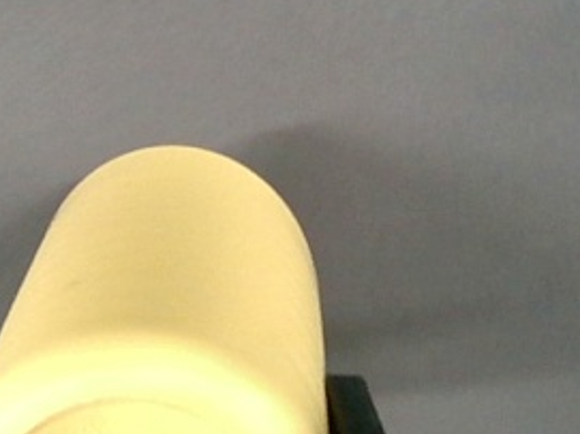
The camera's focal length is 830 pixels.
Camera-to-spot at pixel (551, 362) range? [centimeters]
Seen from the camera, the spot at pixel (551, 362) lies at a depth of 26.2 cm.

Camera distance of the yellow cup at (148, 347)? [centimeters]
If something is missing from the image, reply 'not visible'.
The range from the camera to the yellow cup at (148, 347) is 11.4 cm.

